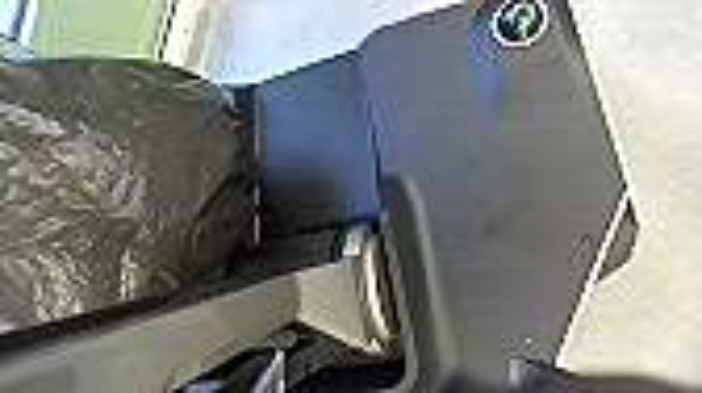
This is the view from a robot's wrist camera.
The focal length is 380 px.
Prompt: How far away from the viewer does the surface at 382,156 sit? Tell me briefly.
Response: Depth: 43 cm.

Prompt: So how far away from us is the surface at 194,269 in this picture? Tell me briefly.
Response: I'd say 33 cm.

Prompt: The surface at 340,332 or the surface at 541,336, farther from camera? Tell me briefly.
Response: The surface at 541,336, it's more distant.

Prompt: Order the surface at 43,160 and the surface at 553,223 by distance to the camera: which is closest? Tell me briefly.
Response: The surface at 43,160 is closer.

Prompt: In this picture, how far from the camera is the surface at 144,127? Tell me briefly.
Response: Somewhere near 29 cm.

